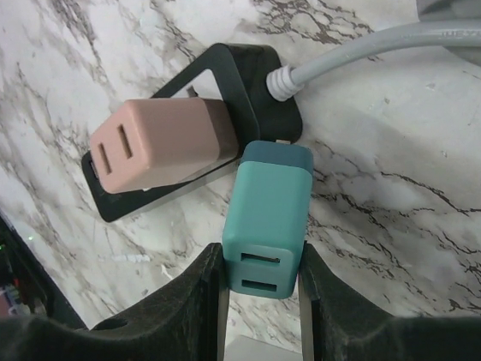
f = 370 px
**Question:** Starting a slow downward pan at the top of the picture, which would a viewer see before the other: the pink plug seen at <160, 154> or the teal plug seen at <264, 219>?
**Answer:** the pink plug

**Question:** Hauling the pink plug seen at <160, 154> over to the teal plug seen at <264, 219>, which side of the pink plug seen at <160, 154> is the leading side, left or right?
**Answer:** right

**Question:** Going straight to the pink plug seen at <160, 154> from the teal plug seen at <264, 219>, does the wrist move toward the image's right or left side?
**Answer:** left

